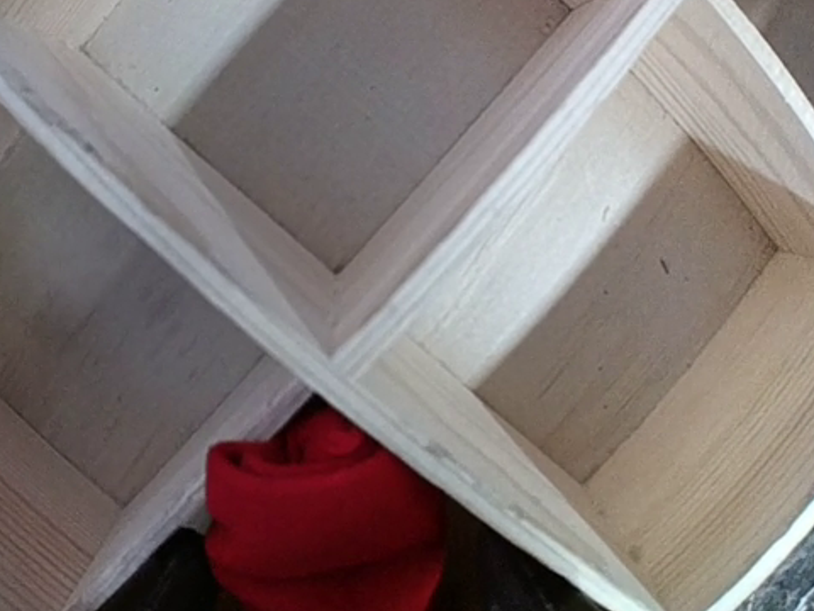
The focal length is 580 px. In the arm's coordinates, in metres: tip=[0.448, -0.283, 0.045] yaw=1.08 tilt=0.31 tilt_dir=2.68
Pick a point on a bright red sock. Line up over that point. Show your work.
Bright red sock: at (326, 535)
Where the gripper would land: (347, 548)
Offset right in the image ≈ -0.002 m
Offset up in the image ≈ 0.017 m
Image right, in the arm's axes = (cos(yaw), sin(yaw)) = (cos(1.08), sin(1.08)) = (0.471, 0.882)
Image up, in the arm's axes = (-sin(yaw), cos(yaw)) = (-0.882, 0.471)
Move = offset right × image right + offset up × image up = -0.002 × (0.471, 0.882) + 0.017 × (-0.882, 0.471) = (-0.016, 0.006) m
New position = tip + move = (0.448, -0.283) + (-0.016, 0.006) = (0.432, -0.277) m
Length of the move = √((-0.016)² + 0.006²) = 0.017 m
Already lined up (within 0.02 m)? 0.017 < 0.02, so yes
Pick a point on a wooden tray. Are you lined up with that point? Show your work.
Wooden tray: at (190, 114)
Where the gripper would land: (347, 548)
Offset right in the image ≈ -0.029 m
Offset up in the image ≈ 0.075 m
Image right, in the arm's axes = (cos(yaw), sin(yaw)) = (cos(1.08), sin(1.08)) = (0.471, 0.882)
Image up, in the arm's axes = (-sin(yaw), cos(yaw)) = (-0.882, 0.471)
Move = offset right × image right + offset up × image up = -0.029 × (0.471, 0.882) + 0.075 × (-0.882, 0.471) = (-0.080, 0.010) m
New position = tip + move = (0.448, -0.283) + (-0.080, 0.010) = (0.368, -0.273) m
Length of the move = √((-0.080)² + 0.010²) = 0.081 m
Lined up (within 0.02 m)? 0.081 ≥ 0.02, so no
